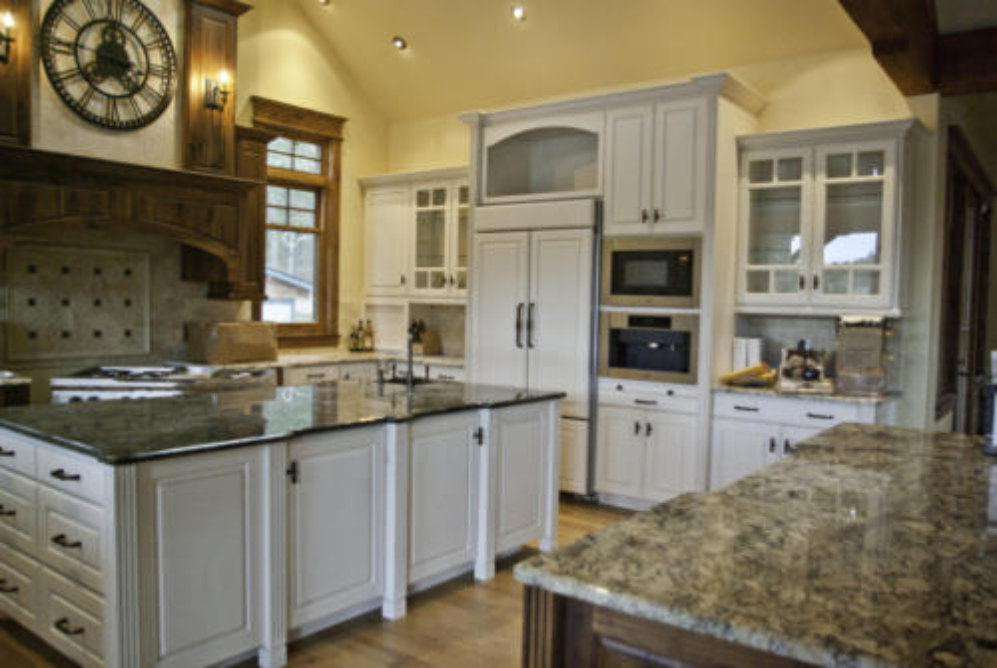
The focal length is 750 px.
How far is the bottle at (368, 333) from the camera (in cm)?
734.0
